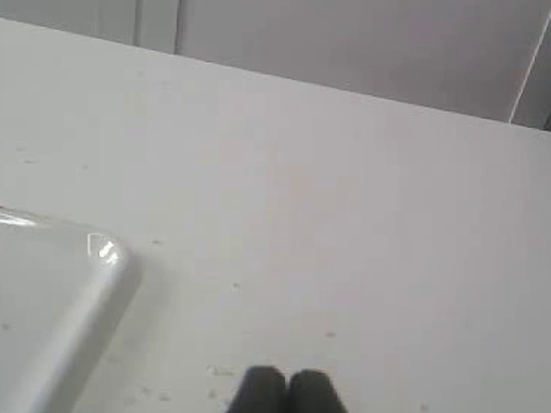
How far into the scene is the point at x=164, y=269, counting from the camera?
Estimated at 40.2 centimetres.
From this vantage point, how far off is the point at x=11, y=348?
The depth is 34.4 centimetres.
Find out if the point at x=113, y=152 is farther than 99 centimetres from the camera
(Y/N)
N
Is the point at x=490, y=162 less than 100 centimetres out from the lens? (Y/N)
Y
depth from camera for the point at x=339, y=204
About 48.4 centimetres from the camera.
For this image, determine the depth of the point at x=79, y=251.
I'd estimate 39.9 centimetres.
